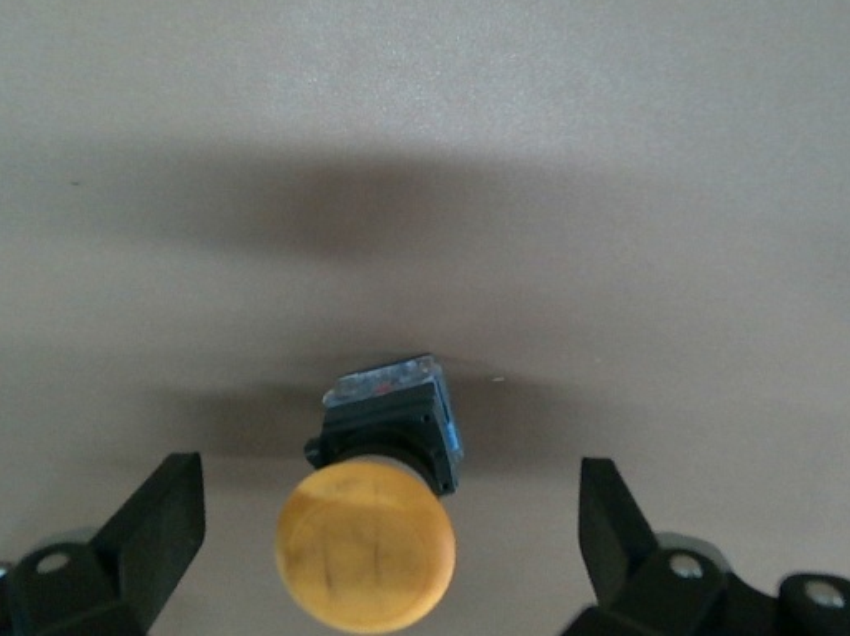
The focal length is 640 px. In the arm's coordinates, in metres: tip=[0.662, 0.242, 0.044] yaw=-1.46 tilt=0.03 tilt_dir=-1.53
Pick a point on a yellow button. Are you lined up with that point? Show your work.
Yellow button: at (363, 532)
Where the gripper would land: (397, 474)
Offset right in the image ≈ -0.007 m
Offset up in the image ≈ 0.004 m
Image right, in the arm's axes = (cos(yaw), sin(yaw)) = (cos(-1.46), sin(-1.46)) = (0.111, -0.994)
Image up, in the arm's axes = (-sin(yaw), cos(yaw)) = (0.994, 0.111)
Move = offset right × image right + offset up × image up = -0.007 × (0.111, -0.994) + 0.004 × (0.994, 0.111) = (0.003, 0.007) m
Goal = tip + move = (0.662, 0.242) + (0.003, 0.007) = (0.665, 0.249) m
Distance to move = √(0.003² + 0.007²) = 0.008 m
Lined up (within 0.02 m)? 0.008 < 0.02, so yes
